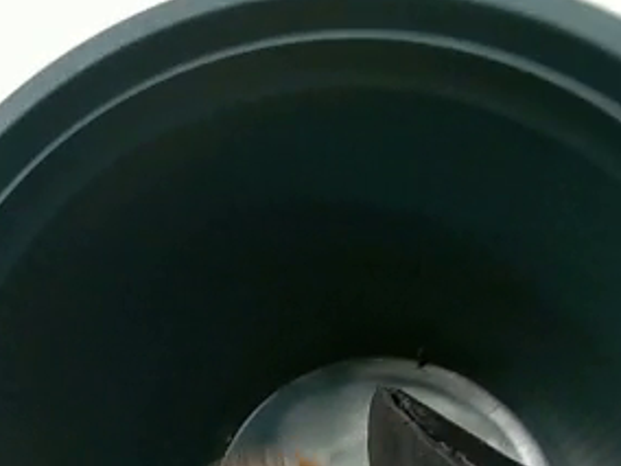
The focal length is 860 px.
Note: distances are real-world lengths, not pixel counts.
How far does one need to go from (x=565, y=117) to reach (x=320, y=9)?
0.065 metres

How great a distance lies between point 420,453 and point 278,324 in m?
0.243

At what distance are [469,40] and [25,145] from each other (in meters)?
0.118

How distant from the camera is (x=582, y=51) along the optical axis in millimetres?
204

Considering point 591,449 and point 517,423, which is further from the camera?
point 517,423

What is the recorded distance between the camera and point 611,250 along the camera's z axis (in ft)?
0.768

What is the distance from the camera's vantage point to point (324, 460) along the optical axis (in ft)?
1.335

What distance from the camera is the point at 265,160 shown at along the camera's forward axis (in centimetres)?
27.0

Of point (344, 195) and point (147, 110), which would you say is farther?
point (344, 195)

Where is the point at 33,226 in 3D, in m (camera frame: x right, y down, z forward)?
(-0.081, -0.002, 0.244)

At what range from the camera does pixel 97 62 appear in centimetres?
22.7

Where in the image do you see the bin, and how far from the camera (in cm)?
(20, 322), 25.0 cm

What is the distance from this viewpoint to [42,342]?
0.260 meters

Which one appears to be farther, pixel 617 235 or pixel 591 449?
pixel 591 449

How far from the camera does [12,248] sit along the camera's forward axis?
241mm

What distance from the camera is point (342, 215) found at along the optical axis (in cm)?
29.7

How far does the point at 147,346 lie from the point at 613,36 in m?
0.185

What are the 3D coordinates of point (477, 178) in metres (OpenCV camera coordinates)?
(0.047, -0.015, 0.257)
